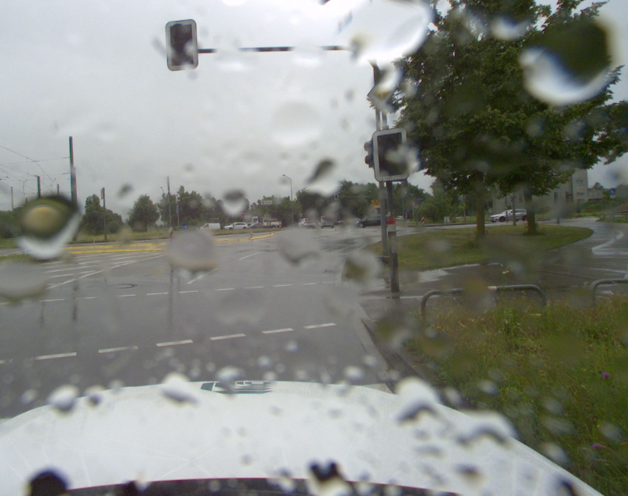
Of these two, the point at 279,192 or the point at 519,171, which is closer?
the point at 519,171

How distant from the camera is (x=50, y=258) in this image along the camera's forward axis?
15.6 meters

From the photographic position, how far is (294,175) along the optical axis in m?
44.9

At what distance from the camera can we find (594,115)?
23.6 m

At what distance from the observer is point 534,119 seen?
611 inches

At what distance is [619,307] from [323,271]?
7649mm

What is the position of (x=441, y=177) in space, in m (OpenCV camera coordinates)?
(6.81, -4.03, 25.69)

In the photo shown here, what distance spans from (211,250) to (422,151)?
34.6 ft

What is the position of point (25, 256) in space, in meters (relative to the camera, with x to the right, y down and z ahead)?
(-11.76, 0.39, 15.40)

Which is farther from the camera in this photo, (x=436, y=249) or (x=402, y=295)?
(x=436, y=249)

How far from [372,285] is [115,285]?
5.90 m

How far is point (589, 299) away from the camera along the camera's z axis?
6132 mm

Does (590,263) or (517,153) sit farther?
(517,153)

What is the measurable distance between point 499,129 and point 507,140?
16.6 inches

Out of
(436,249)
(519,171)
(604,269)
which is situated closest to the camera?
(604,269)

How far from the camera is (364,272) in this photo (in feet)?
37.9

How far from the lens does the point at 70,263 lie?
1417cm

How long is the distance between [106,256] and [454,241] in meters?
16.8

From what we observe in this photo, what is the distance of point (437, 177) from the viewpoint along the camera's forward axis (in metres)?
25.6

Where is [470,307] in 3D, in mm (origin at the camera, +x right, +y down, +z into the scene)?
(1762, 673, 5573)

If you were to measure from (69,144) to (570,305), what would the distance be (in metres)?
35.3

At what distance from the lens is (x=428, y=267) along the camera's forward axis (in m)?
12.6

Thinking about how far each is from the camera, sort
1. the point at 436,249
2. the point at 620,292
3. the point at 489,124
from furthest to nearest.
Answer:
1. the point at 436,249
2. the point at 489,124
3. the point at 620,292
